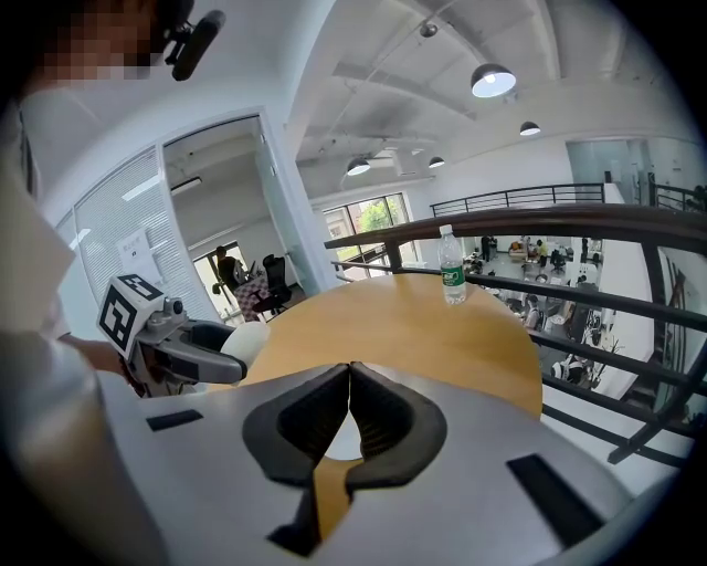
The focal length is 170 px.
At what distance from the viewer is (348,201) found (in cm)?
421.1

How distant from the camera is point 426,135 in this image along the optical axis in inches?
139.10

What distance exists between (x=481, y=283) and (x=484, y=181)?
16.764ft

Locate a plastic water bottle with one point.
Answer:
[452, 268]

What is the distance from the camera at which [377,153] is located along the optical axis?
3.028 metres

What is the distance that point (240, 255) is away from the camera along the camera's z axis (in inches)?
131.22

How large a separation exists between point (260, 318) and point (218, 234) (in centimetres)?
205.6

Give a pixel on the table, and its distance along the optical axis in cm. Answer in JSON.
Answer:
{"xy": [442, 333], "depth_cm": 37.8}

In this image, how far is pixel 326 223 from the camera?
4248 millimetres

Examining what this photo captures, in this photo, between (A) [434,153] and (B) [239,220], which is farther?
(A) [434,153]

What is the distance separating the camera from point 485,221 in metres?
0.390

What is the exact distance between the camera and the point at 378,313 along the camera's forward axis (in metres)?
0.564

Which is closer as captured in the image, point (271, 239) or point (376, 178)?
point (271, 239)

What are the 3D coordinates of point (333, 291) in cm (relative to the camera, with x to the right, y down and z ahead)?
(-11.6, 4.8, 93.6)

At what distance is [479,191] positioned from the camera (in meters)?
3.702

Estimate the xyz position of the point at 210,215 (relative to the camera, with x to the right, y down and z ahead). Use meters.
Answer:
(-3.064, -1.451, 2.801)

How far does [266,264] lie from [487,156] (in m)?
5.703

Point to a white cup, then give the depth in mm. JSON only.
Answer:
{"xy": [244, 343], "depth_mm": 163}

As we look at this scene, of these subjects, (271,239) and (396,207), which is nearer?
(271,239)

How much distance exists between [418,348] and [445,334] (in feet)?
0.258
